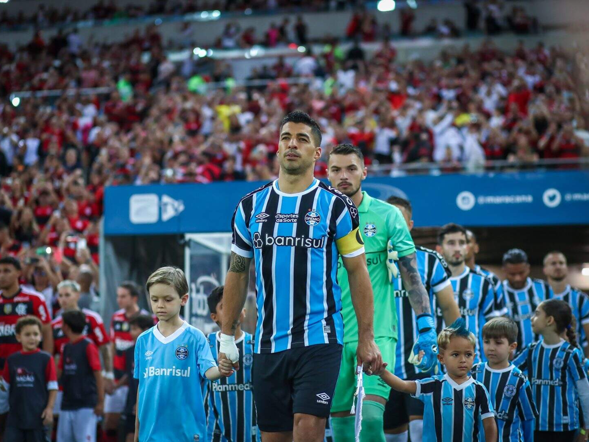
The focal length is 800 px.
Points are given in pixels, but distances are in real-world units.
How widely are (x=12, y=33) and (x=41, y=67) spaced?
379 cm

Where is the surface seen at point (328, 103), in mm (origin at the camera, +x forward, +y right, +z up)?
(18000, 758, 2642)

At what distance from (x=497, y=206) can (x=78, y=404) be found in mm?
6282

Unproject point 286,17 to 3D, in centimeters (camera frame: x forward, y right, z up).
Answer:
(2502, -24, 635)

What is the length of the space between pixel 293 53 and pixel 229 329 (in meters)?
19.6

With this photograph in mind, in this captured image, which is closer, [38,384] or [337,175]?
[337,175]

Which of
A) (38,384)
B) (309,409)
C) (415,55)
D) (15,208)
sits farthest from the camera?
(415,55)

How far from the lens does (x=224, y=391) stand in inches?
251

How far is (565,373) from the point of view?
22.0 feet

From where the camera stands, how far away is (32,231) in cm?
1392

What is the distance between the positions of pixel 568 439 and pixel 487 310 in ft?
4.31

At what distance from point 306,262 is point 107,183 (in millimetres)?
10454

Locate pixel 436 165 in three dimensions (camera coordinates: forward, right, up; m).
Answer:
(11.69, 2.07, 0.81)

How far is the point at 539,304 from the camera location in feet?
22.5

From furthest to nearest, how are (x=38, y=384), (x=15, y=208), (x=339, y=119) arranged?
1. (x=339, y=119)
2. (x=15, y=208)
3. (x=38, y=384)

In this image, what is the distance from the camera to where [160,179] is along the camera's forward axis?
13.8 meters

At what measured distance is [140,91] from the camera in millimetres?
20674

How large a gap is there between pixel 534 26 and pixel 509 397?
16122 mm

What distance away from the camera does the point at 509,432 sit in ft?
19.6

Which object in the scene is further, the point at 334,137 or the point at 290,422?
the point at 334,137

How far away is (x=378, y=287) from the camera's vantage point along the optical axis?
548cm

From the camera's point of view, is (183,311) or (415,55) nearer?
(183,311)

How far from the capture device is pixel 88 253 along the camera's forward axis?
39.4ft
